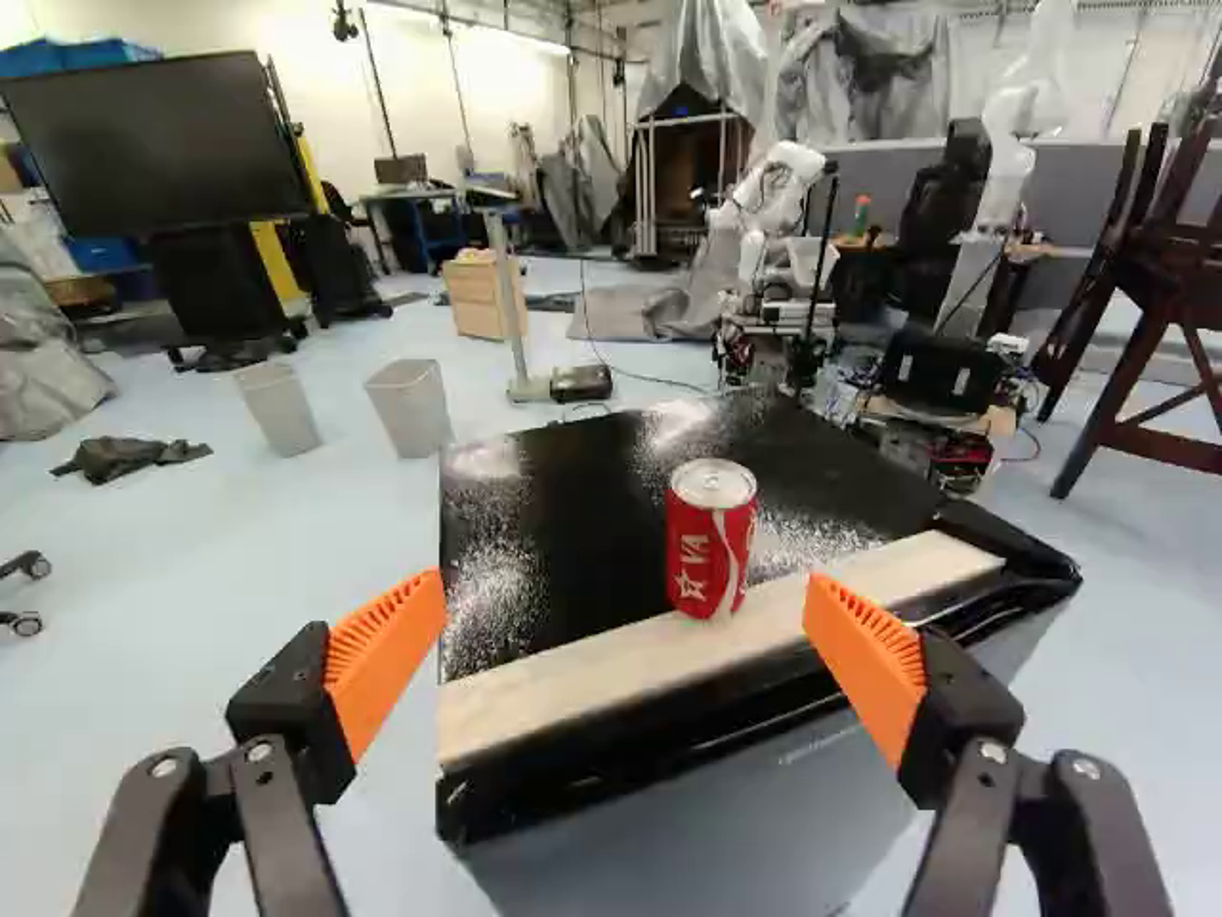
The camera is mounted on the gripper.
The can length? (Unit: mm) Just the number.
113
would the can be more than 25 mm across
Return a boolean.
True
